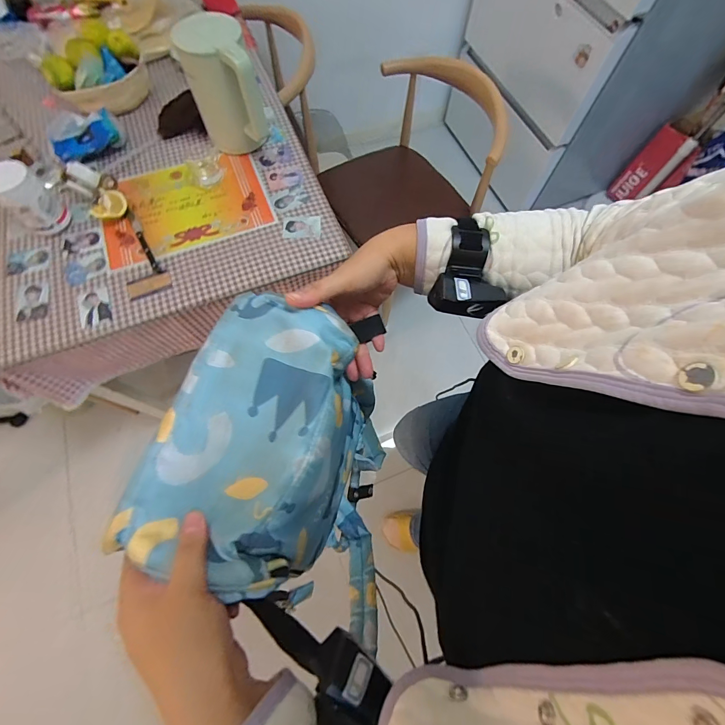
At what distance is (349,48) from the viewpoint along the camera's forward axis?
1359 millimetres

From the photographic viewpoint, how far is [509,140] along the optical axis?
1.289 m

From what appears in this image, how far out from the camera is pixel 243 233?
2.626 ft

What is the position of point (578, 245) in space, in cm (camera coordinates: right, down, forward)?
(20.0, -10.9, 32.7)

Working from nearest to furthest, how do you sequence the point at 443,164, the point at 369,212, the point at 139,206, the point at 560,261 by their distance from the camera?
the point at 560,261
the point at 139,206
the point at 369,212
the point at 443,164

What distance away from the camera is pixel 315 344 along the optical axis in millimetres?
309

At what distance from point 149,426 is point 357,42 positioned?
168.2 cm

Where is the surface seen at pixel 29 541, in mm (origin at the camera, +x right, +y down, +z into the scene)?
(-1349, 714, 1525)

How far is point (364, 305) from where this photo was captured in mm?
405

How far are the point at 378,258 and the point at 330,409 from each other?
0.150 metres

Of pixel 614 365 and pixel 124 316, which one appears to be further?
pixel 124 316

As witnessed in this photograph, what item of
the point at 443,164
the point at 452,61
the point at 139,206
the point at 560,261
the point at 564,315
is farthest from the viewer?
the point at 443,164

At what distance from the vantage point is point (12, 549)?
148.5cm

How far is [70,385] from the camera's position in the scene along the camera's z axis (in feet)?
2.664

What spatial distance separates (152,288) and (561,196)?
5.886ft

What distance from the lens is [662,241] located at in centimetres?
21.5

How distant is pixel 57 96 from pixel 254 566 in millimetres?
1236

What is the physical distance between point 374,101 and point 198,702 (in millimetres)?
1970

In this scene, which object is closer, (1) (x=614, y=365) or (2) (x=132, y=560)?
(1) (x=614, y=365)

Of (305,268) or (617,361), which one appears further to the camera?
(305,268)

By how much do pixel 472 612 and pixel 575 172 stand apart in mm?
1778

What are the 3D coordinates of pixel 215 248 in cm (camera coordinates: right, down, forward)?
(-32.5, -25.4, 78.5)

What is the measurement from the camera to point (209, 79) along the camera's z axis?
0.695m
